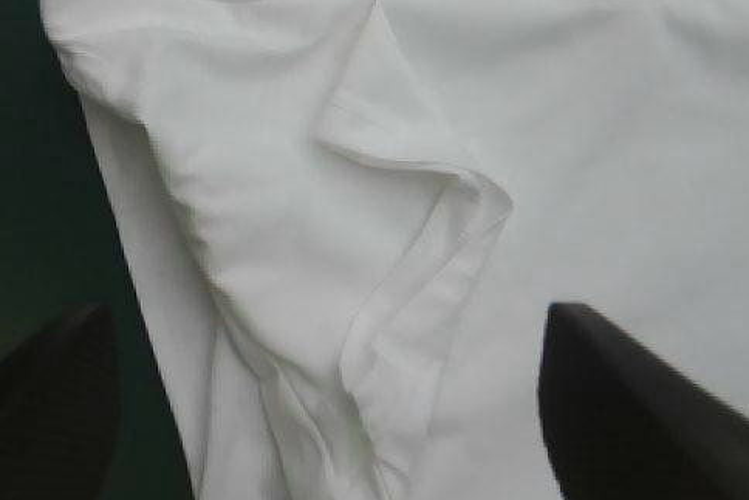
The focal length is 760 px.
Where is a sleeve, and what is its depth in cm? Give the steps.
Position in the image: (345, 217)
Edges: (203, 270), (462, 146)
Apparent size = √((462 − 203)² + (270 − 146)²) = 287 px
Actual size ≈ 11.4 cm
Distance from the camera = focal length × actual size ÷ apparent size = 760 × 11.4 ÷ 287 = 30.2 cm
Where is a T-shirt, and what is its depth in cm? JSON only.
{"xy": [452, 76], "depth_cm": 31.3}
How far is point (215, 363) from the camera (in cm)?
29.6
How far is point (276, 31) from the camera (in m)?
0.312
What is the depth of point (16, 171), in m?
0.301
